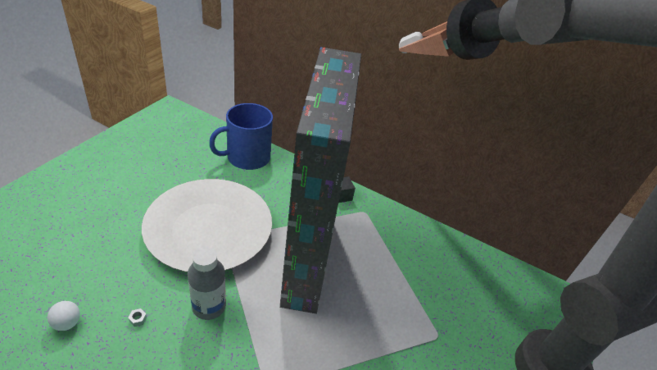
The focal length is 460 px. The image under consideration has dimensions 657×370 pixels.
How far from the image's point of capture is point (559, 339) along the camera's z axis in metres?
0.57

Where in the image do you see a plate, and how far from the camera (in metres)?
[206, 223], 0.746 metres

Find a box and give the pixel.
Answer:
(318, 176)

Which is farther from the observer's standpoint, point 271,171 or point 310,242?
point 271,171

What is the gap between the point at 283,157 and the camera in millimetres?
905

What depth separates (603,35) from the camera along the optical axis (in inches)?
18.83

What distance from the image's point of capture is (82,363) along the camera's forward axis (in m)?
0.56

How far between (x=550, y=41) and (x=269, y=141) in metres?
0.49

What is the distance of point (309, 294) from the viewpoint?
0.62m

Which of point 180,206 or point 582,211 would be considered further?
point 582,211

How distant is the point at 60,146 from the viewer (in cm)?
182.0

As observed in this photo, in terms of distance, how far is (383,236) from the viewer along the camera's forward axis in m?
0.78

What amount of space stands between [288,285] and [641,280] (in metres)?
0.40

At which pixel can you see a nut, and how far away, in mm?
(135, 314), 612 mm

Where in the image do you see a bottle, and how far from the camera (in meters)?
(206, 284), 0.575 meters

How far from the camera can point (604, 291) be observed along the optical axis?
1.629 ft

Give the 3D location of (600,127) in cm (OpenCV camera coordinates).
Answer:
(48.8, -10.3, 84.4)

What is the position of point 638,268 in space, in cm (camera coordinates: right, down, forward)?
(30.8, 8.3, 46.6)

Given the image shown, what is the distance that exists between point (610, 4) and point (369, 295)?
0.46 metres

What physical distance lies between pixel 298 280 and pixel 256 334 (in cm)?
9.7

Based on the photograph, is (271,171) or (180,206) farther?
(271,171)
